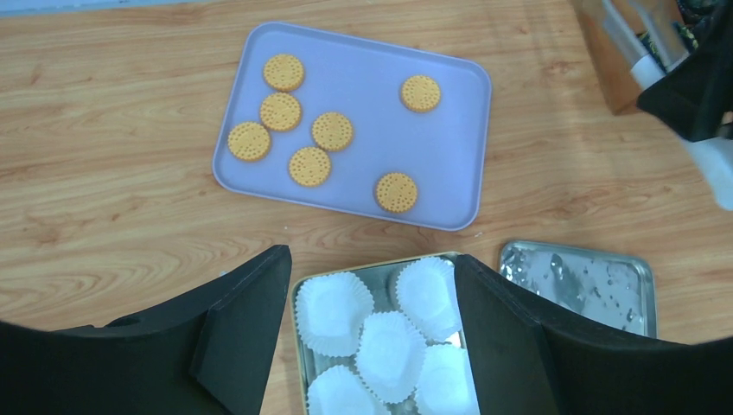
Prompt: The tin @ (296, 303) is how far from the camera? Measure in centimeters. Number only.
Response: 38.2

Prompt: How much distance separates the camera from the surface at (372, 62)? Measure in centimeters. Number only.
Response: 47.0

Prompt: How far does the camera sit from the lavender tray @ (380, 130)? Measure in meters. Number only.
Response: 0.451

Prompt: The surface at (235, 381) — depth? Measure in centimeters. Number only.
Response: 9.4

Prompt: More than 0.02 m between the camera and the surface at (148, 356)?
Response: yes

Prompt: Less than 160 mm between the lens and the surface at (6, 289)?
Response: no

